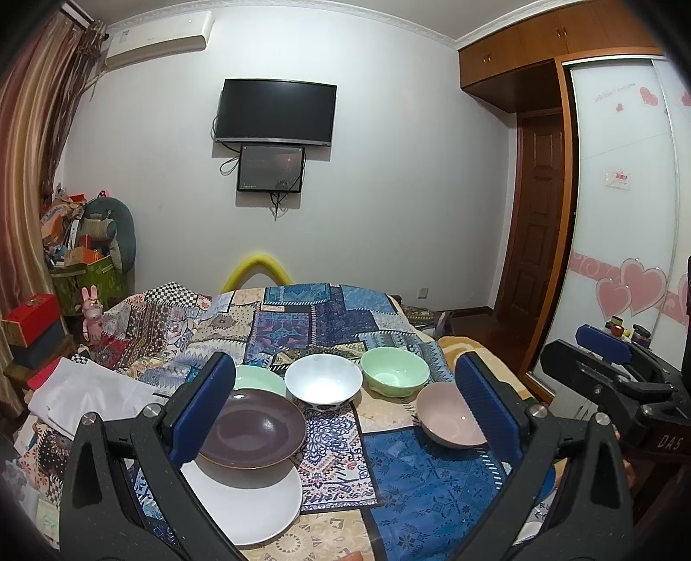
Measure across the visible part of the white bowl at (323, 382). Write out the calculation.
True span ~ 13.9 cm
Opposite edges: (284, 382), (363, 378)
Apparent span = sqrt((363 - 284)**2 + (382 - 378)**2) = 79 px
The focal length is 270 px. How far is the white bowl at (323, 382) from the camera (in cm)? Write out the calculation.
Depth = focal length * true span / apparent span = 270 * 13.9 / 79 = 47.5 cm
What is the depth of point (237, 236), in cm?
150.1
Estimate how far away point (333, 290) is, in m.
0.997
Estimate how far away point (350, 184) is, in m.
1.606
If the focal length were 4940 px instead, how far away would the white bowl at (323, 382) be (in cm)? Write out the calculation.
Depth = focal length * true span / apparent span = 4940 * 13.9 / 79 = 869.2 cm
